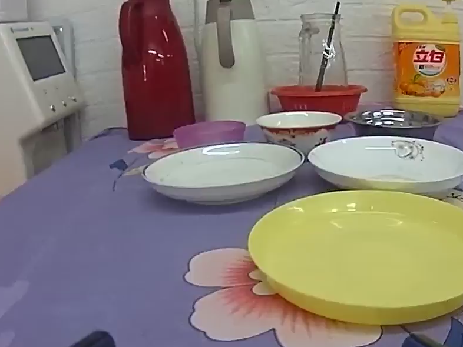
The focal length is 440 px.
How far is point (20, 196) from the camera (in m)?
0.502
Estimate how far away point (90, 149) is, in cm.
72.5
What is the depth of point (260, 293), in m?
0.281
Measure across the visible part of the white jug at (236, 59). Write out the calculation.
Physical span ~ 11.5 cm
Edge pixels: (201, 62), (264, 57)
Span in the image = sqrt((264 - 201)**2 + (62 - 57)**2) = 63 px
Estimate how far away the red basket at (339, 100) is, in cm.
79.8
